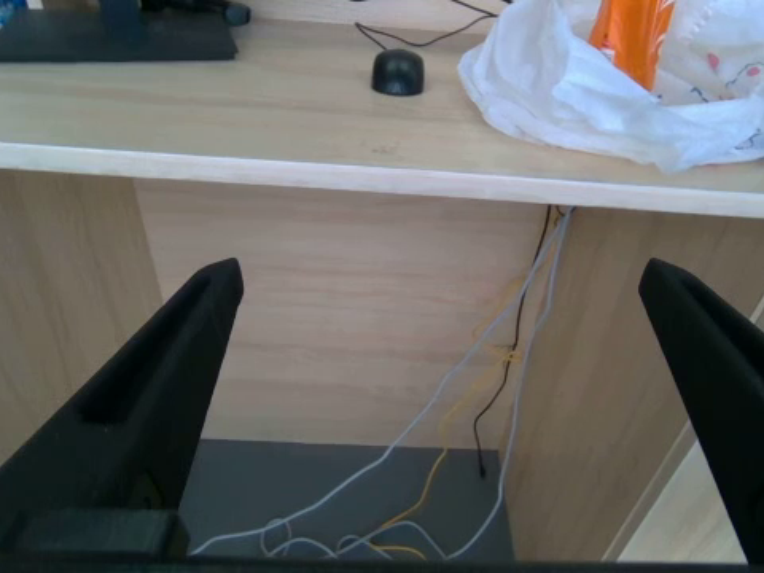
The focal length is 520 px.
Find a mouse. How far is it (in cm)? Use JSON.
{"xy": [398, 69], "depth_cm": 48.8}
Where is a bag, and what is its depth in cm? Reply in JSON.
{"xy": [554, 96], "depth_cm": 34.2}
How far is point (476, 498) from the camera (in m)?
1.18
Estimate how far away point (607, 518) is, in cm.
70.5
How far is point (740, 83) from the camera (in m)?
0.51
